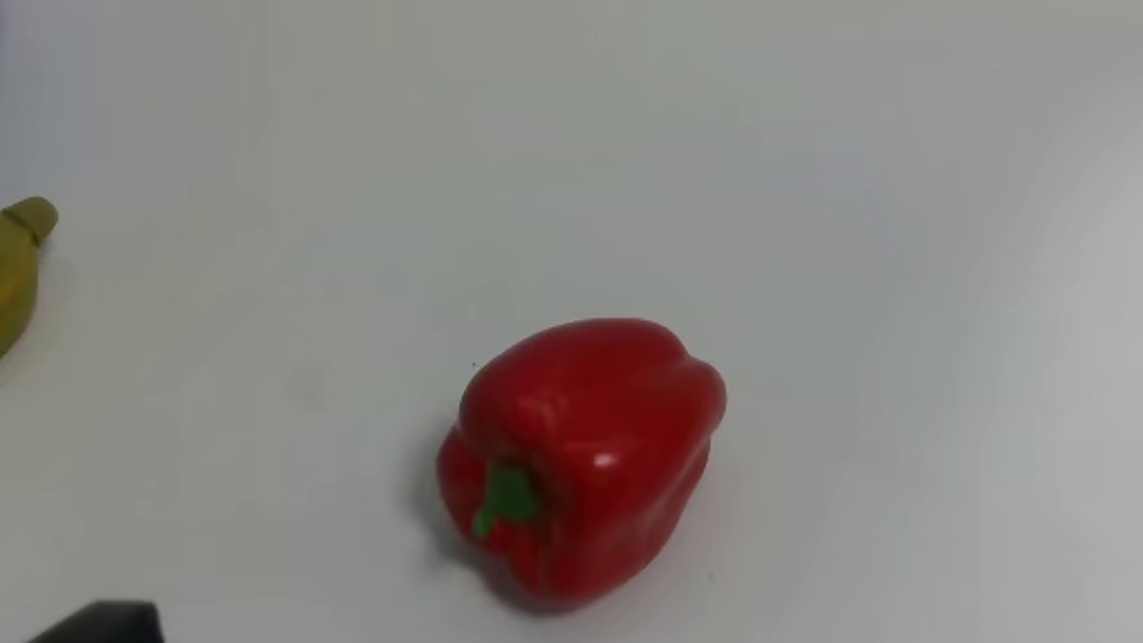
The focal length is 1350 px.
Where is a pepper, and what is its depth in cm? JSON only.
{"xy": [583, 458], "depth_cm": 37.2}
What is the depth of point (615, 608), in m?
0.421
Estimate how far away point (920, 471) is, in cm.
45.6
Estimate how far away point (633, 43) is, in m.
0.614
